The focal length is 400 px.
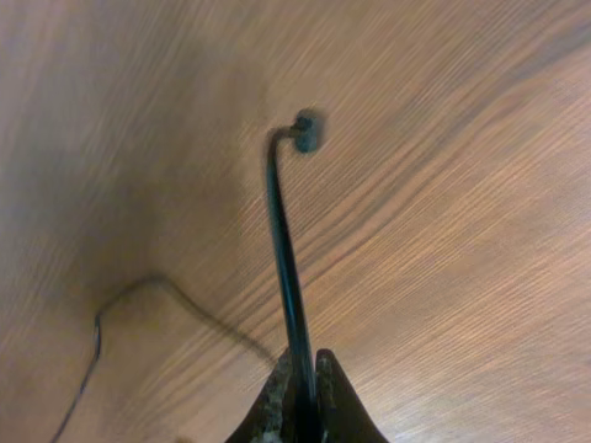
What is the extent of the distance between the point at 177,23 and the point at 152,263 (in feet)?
0.592

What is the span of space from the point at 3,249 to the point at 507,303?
0.458 metres

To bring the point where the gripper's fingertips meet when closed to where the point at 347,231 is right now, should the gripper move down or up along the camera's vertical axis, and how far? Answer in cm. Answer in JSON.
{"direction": "up", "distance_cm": 2.8}

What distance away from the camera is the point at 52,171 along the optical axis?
1.155ft

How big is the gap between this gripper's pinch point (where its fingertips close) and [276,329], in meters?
0.202

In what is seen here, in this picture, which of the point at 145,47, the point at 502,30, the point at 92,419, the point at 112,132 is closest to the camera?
the point at 502,30

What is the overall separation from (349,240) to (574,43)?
0.153 metres

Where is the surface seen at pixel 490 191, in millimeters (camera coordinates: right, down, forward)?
(104, -16, 208)

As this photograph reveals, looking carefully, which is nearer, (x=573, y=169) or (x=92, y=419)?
(x=573, y=169)

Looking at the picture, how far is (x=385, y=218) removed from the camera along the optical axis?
9.31 inches

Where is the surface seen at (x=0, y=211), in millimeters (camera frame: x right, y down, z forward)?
(-287, -10, 399)

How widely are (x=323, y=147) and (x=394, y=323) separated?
11.9 cm

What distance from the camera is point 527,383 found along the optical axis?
0.739 feet

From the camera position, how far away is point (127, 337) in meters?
0.365

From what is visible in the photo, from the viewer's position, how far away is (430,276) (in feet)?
0.766

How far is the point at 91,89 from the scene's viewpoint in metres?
0.309

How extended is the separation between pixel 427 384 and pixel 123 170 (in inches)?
10.60

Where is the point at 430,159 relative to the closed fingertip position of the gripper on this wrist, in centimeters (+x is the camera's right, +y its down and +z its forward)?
(7.1, -6.9, 12.2)

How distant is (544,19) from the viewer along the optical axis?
0.590ft

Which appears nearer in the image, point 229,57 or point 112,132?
point 229,57

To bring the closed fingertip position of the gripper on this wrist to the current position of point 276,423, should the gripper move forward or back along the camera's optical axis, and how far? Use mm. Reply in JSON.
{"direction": "back", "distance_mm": 35}

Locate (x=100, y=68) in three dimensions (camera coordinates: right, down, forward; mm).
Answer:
(-144, -114, 300)

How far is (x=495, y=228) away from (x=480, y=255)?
0.057ft

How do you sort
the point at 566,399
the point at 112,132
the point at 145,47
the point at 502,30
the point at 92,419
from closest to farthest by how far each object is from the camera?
the point at 502,30
the point at 566,399
the point at 145,47
the point at 112,132
the point at 92,419

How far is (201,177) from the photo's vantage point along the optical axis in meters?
0.287

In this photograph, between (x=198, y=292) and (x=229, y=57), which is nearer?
(x=229, y=57)

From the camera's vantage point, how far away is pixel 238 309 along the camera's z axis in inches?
11.90
